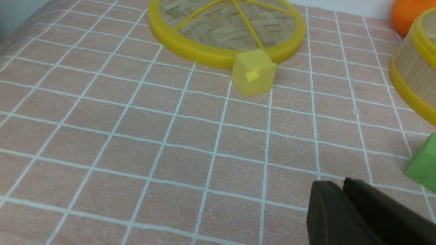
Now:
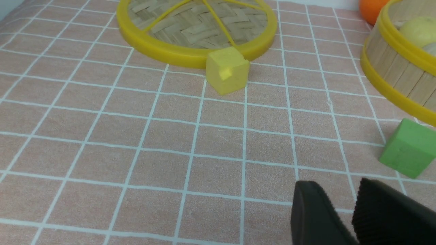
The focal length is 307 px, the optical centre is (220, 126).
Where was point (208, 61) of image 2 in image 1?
[235, 62]
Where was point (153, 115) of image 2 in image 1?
[178, 112]
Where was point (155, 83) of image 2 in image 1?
[181, 80]
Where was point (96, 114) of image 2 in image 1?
[123, 107]
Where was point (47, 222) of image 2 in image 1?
[72, 208]
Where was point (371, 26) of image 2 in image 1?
[402, 37]
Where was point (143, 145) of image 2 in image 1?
[167, 141]
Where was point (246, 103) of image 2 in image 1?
[271, 106]
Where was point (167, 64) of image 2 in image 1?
[195, 62]
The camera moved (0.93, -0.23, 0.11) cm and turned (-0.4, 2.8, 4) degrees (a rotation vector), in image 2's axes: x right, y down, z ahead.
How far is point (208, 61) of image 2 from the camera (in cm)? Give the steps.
Same point in image 1: (235, 62)
Lens distortion: small
With the camera's turn undone = (235, 62) rotated by (0.4, -2.8, -4) degrees = (215, 59)
Shift in x = 215 - 208 = 7 px, too small to triangulate
Depth by eye ≈ 36.4 cm
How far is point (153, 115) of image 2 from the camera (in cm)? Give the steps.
Same point in image 1: (178, 112)
Lens distortion: small
With the camera's turn undone = (178, 112) rotated by (0.4, -2.8, -4) degrees = (162, 113)
Shift in x = 162 - 153 = 9 px, too small to triangulate
Depth by eye ≈ 33.1 cm
